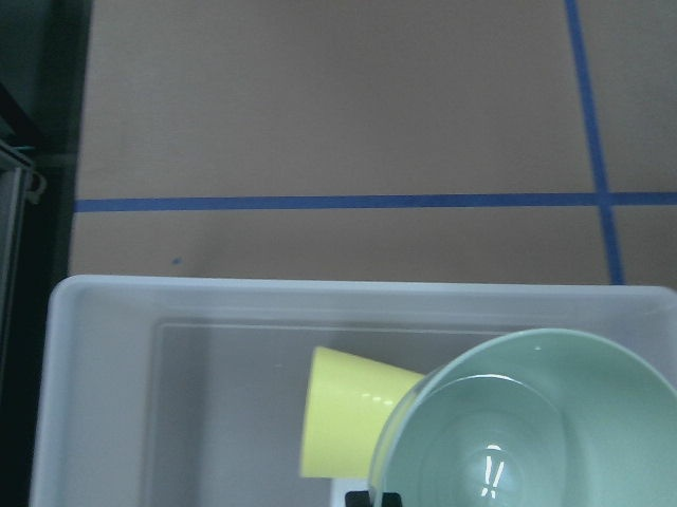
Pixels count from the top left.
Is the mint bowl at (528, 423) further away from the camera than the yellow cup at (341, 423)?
No.
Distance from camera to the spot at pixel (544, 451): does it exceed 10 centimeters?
Yes.
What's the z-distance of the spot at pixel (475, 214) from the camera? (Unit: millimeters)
366
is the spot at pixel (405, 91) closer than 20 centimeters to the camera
No.
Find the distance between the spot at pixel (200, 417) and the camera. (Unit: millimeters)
336
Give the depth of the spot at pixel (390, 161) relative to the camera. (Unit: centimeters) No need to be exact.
38
